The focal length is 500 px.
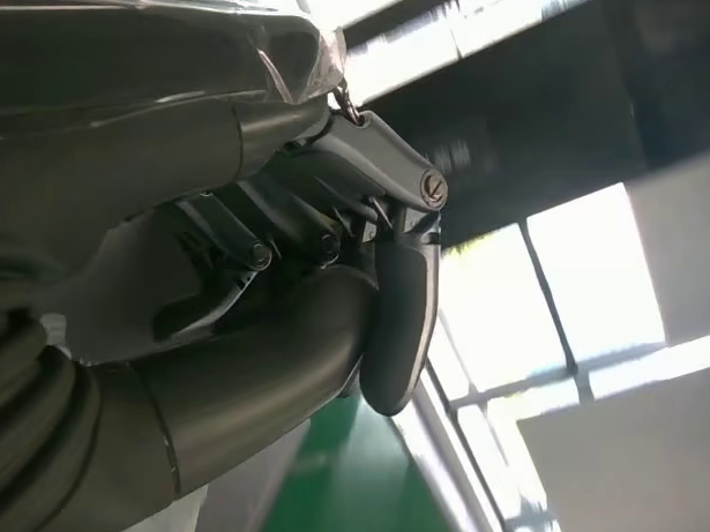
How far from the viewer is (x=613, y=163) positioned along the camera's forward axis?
1.120 feet

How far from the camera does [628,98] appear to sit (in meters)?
0.33

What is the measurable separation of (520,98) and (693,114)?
0.12 m

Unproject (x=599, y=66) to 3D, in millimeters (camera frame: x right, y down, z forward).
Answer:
(168, -138, 327)

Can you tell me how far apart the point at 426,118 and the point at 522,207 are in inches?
3.85

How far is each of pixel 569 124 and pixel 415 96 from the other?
11.3cm

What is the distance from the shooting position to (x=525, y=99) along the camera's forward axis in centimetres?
34.4

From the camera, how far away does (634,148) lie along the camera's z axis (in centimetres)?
33.5

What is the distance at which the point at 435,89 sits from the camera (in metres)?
0.36

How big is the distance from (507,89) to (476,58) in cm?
3.1

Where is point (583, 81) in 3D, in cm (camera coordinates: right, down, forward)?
(15.9, -12.9, 33.2)

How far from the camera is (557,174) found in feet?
1.16

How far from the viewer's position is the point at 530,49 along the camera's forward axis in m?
0.34

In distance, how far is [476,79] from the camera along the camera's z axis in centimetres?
35.0

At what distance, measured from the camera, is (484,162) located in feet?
1.19

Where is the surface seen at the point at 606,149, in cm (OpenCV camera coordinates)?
(18.0, -8.4, 34.0)

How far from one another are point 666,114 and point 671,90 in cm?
1.6
